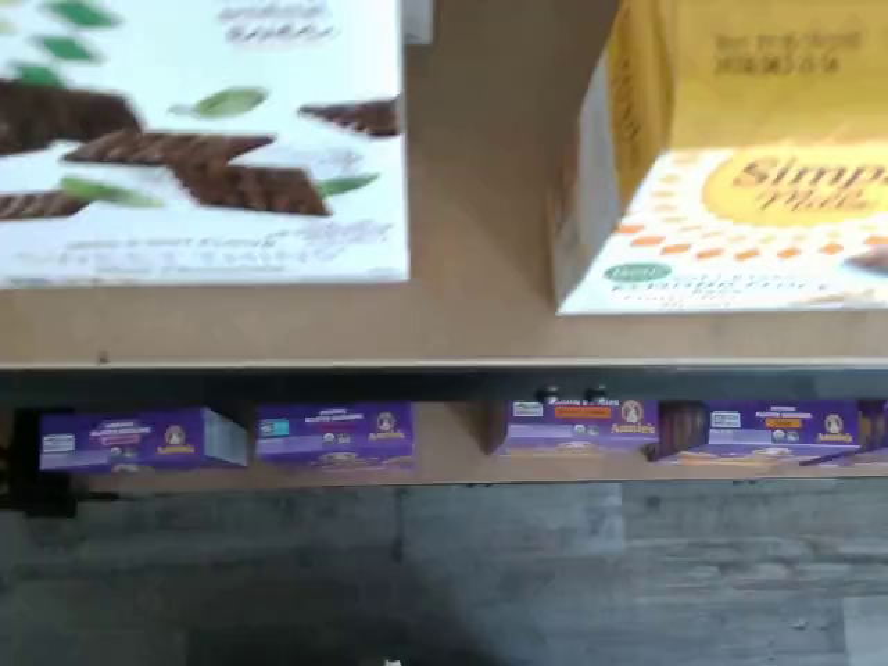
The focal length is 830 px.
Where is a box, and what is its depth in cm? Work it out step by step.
Position in the image: (171, 437)
Edge pixels: (143, 412), (144, 469)
Size in pixels = sqrt((144 - 143)**2 + (469 - 412)**2) = 57 px
True size ~ 5.0 cm
Distance = focal length * true size / size in pixels = 830 * 5.0 / 57 = 72.8 cm
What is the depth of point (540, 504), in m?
1.002
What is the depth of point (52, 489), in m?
0.878
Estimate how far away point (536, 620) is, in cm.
97.3
